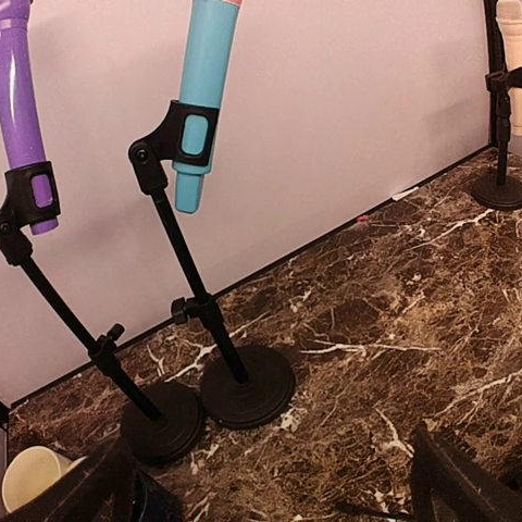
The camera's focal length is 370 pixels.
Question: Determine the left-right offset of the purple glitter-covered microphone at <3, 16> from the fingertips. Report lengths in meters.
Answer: It comes to 0.208 m left.

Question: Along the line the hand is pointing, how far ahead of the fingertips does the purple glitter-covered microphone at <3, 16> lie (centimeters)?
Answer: It's 19.5 cm.

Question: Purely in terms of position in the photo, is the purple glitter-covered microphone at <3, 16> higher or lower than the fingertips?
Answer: The purple glitter-covered microphone at <3, 16> is higher in the photo.

